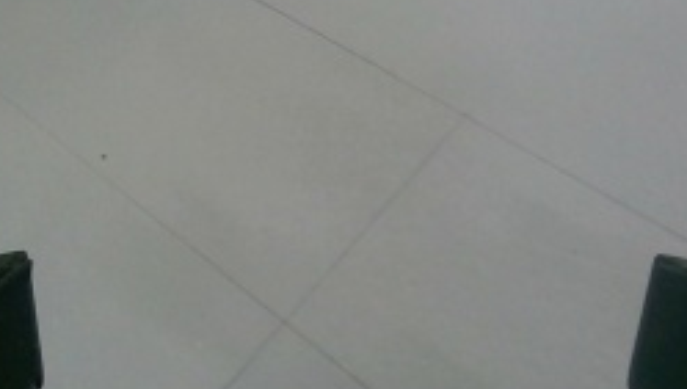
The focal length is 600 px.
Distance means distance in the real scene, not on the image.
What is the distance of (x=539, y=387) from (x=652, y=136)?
0.305 feet

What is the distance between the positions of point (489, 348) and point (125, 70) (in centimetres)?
16.2

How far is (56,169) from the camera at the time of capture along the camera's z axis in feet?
0.662

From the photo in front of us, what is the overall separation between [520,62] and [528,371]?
11.0 centimetres

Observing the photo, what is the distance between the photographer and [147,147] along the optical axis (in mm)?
206

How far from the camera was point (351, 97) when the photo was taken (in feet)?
0.706

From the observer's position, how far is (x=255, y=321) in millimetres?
175

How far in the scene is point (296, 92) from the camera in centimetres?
21.7

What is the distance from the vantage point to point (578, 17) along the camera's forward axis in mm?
232

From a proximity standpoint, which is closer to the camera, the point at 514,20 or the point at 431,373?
the point at 431,373

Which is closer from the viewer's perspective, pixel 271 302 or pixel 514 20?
pixel 271 302

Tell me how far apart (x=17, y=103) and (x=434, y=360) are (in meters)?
0.175

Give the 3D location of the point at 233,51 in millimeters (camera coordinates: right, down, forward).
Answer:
(-42, -54, 227)

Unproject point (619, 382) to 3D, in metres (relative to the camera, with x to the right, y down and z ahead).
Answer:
(0.074, 0.051, 0.167)

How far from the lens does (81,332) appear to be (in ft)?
0.567

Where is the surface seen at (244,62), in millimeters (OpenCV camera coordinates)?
(-37, -49, 224)

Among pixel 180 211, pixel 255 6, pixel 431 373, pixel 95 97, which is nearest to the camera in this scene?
pixel 431 373

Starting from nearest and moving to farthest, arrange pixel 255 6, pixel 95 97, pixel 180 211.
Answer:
pixel 180 211 < pixel 95 97 < pixel 255 6

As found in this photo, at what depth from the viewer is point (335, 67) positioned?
0.730 ft

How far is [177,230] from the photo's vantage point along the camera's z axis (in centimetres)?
19.0

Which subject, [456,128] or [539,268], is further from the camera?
[456,128]

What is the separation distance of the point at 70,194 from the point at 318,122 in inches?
3.49

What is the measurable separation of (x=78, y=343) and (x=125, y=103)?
90mm
